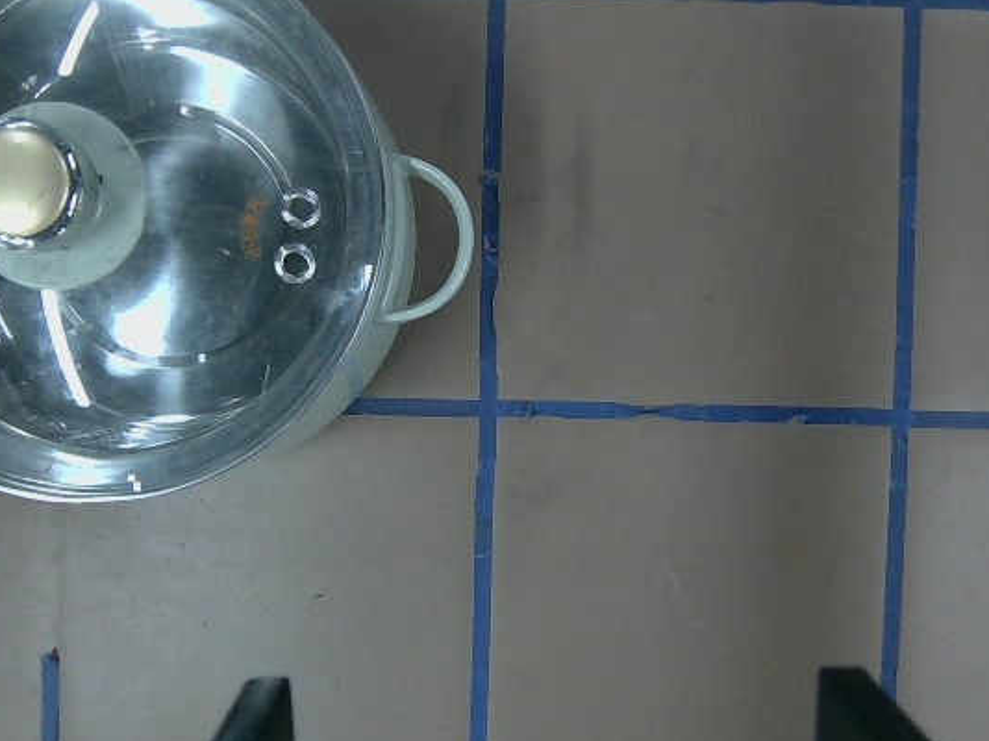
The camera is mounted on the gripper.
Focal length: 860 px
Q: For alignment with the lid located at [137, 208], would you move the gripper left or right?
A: left
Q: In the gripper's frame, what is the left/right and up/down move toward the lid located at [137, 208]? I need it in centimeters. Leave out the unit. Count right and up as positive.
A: -14.0, 10.3
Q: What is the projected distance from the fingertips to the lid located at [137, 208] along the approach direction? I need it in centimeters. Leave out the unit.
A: 16.9
